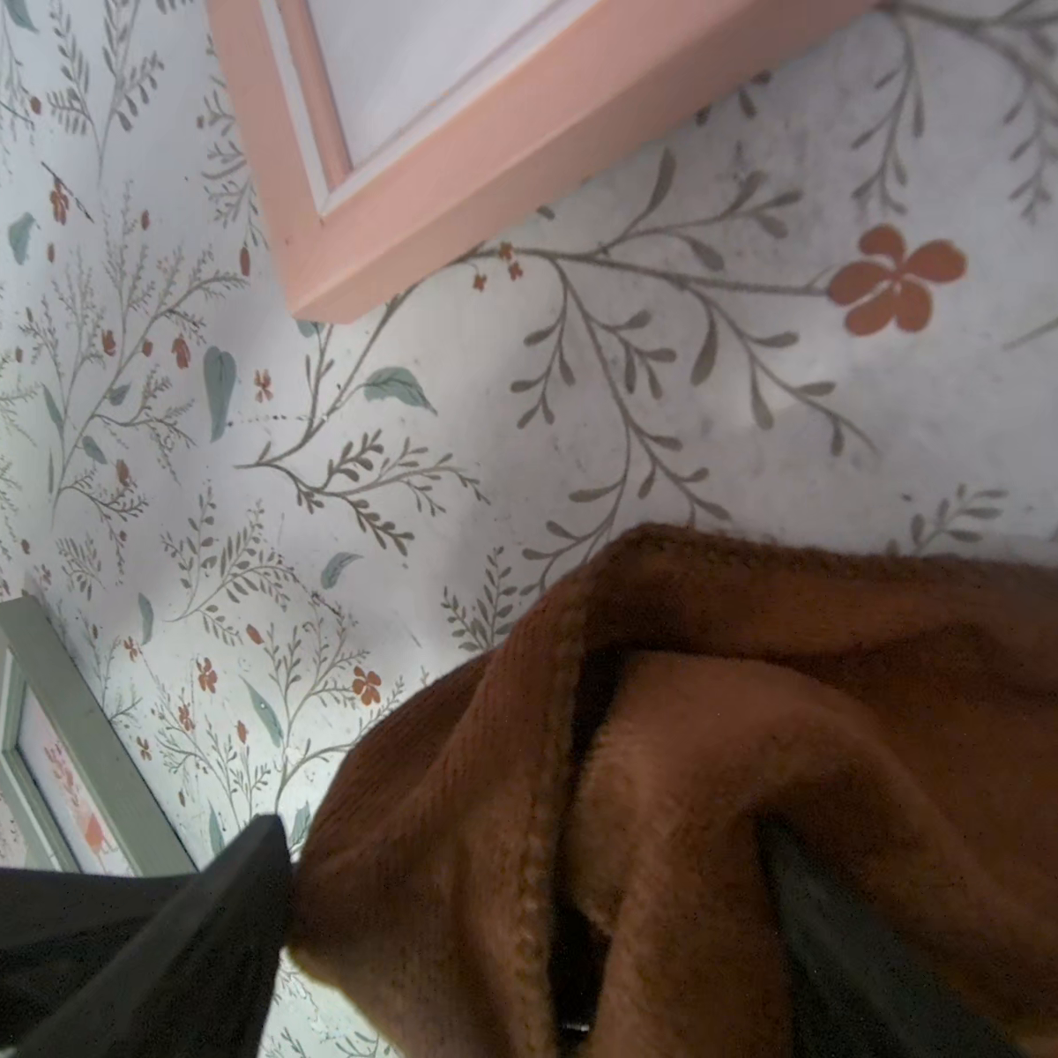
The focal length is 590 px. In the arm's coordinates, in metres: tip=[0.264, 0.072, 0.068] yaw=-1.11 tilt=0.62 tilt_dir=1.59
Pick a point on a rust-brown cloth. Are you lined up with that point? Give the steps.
Rust-brown cloth: pixel (1056, 755)
Spot straight below the gripper: (519, 856)
Error right in the picture ≈ 0.071 m
Error up in the picture ≈ 0.015 m
Picture right, in the arm's axes = (cos(yaw), sin(yaw)) = (cos(-1.11), sin(-1.11)) = (0.445, -0.896)
Picture up, in the arm's axes = (-sin(yaw), cos(yaw)) = (0.896, 0.445)
Move = error right * picture right + error up * picture up = 0.071 * (0.445, -0.896) + 0.015 * (0.896, 0.445) = (0.045, -0.057) m
New position = tip + move = (0.264, 0.072) + (0.045, -0.057) = (0.309, 0.015) m
Length of the move = sqrt(0.045^2 + (-0.057)^2) = 0.073 m
Lined up (within 0.02 m)? 0.073 >= 0.02, so no
